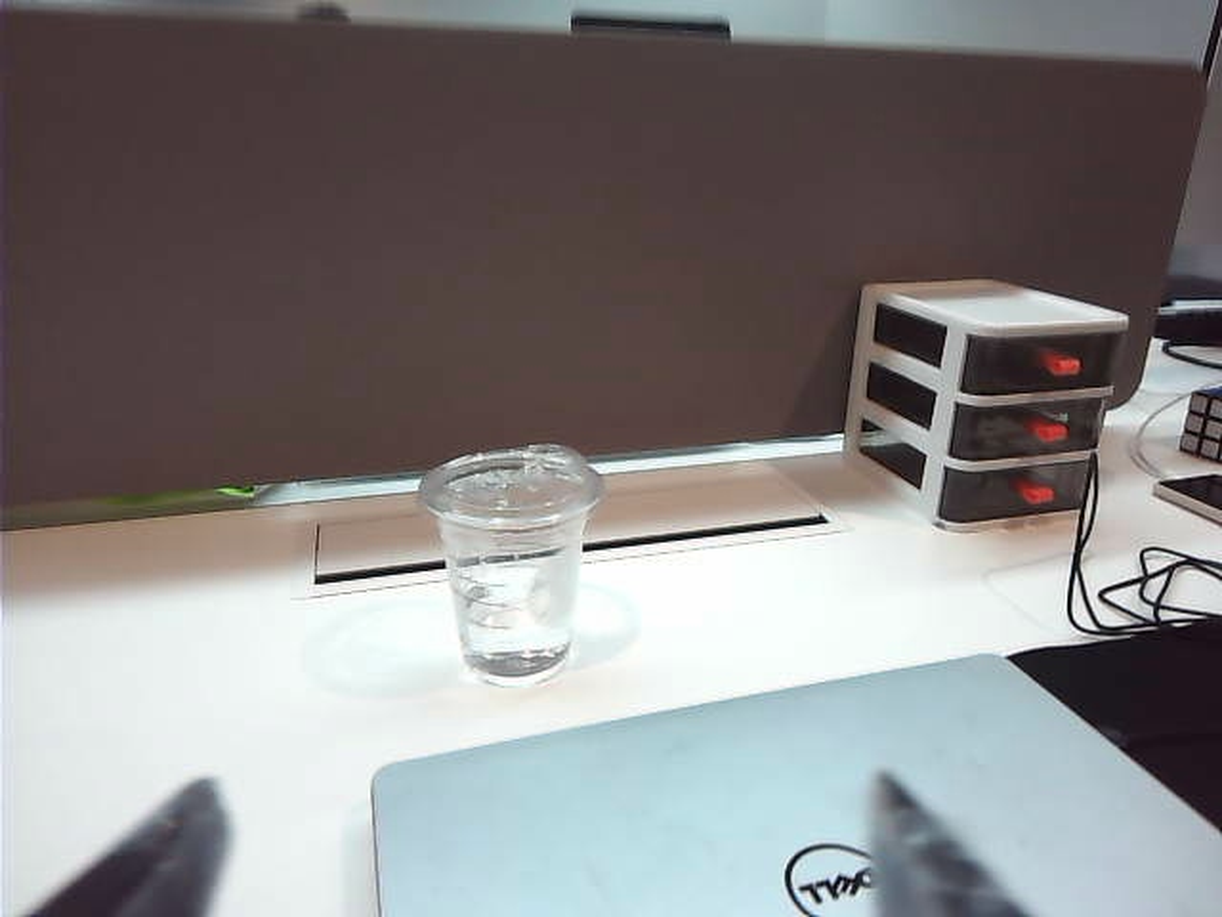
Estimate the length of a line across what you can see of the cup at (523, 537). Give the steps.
Physical size ≈ 12.2 cm
Opposite edges: (502, 451), (557, 669)
Size in pixels = √((557 - 502)² + (669 - 451)²) = 225 px
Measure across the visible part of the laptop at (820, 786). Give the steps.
Physical size ≈ 33.5 cm
Opposite edges: (375, 786), (1163, 786)
Size in pixels = 1163 - 375 = 788 px
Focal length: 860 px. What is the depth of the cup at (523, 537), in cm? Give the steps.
Depth = focal length × physical size / size in pixels = 860 × 12.2 / 225 = 46.6 cm
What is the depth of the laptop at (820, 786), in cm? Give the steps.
Depth = focal length × physical size / size in pixels = 860 × 33.5 / 788 = 36.6 cm
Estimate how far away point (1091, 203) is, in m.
0.758
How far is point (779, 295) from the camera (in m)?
0.704
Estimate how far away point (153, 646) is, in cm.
49.2
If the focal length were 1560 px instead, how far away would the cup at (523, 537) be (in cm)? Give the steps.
Depth = focal length × physical size / size in pixels = 1560 × 12.2 / 225 = 84.6 cm
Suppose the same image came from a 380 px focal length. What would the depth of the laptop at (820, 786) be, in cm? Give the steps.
Depth = focal length × physical size / size in pixels = 380 × 33.5 / 788 = 16.2 cm
